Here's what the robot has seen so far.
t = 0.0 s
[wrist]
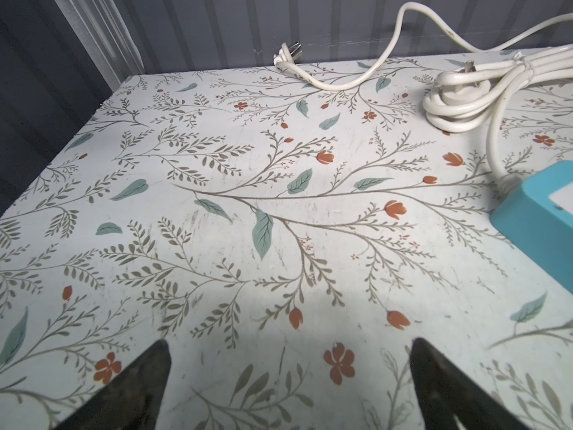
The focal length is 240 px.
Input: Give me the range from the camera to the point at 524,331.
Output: 12.5 centimetres.
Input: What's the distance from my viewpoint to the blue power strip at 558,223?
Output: 12.7 centimetres.
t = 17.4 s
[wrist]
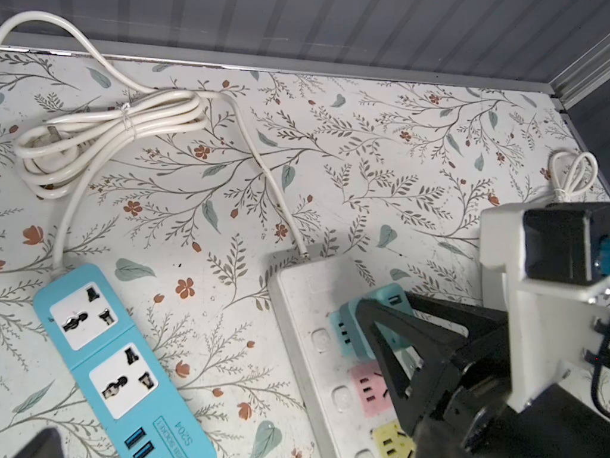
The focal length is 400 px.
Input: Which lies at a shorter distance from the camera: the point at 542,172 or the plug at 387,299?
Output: The plug at 387,299.
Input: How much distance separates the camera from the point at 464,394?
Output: 21.1 centimetres.
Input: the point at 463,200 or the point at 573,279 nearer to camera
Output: The point at 573,279.
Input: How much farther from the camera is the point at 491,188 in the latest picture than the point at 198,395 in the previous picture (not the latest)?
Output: 41.5 centimetres.
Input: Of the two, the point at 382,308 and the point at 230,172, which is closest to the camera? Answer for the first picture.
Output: The point at 382,308.
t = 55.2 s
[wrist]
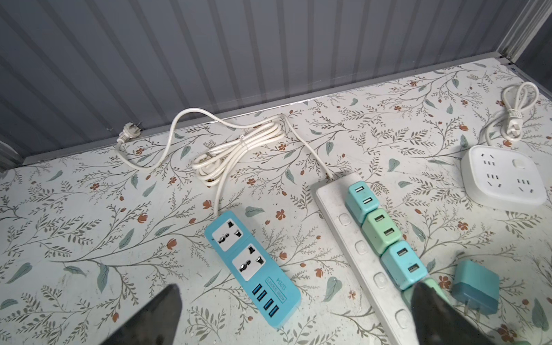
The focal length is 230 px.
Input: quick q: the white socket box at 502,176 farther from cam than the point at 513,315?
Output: Yes.
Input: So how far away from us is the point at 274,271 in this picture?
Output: 30.6 centimetres.
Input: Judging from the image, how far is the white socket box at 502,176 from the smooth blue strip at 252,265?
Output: 39.7 centimetres.
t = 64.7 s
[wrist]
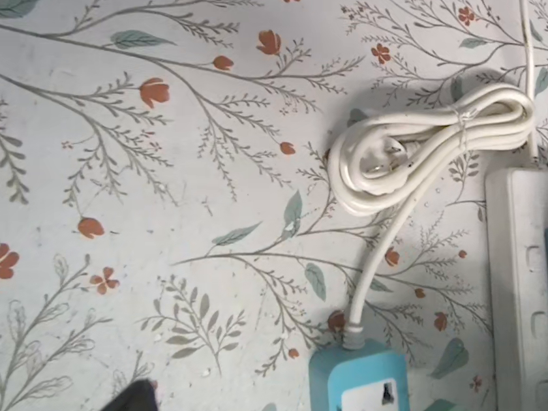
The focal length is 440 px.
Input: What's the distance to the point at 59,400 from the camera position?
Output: 24.9 centimetres.
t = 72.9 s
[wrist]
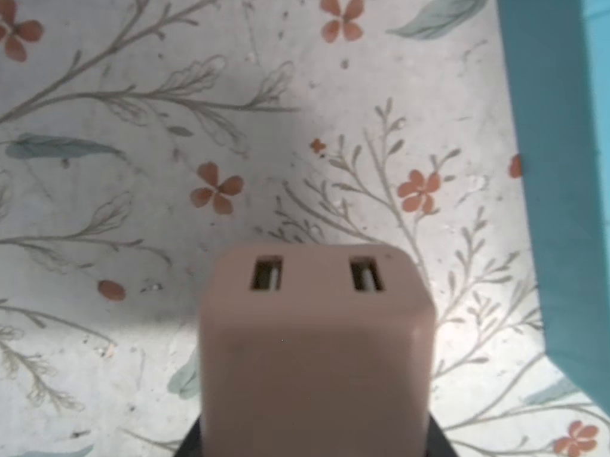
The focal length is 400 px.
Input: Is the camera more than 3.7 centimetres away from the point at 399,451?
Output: Yes.
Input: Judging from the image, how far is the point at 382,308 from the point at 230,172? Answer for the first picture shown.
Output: 15.8 centimetres.
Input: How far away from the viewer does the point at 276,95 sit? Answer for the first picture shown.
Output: 28.5 centimetres.
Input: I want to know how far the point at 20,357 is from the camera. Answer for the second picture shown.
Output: 25.4 centimetres.
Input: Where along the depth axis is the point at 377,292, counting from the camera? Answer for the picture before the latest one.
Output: 28.8 centimetres.
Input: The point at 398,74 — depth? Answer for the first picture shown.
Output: 28.7 centimetres.
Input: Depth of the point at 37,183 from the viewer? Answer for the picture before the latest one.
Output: 25.1 centimetres.
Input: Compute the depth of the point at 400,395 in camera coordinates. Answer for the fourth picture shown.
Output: 25.3 centimetres.
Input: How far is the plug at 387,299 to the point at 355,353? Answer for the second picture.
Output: 6.5 centimetres.
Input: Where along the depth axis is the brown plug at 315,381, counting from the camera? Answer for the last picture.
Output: 6.6 centimetres.
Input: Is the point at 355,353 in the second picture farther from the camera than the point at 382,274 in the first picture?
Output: Yes.
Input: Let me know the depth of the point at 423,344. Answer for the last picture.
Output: 6.5 centimetres.
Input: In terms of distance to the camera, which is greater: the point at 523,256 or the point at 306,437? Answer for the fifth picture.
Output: The point at 523,256.
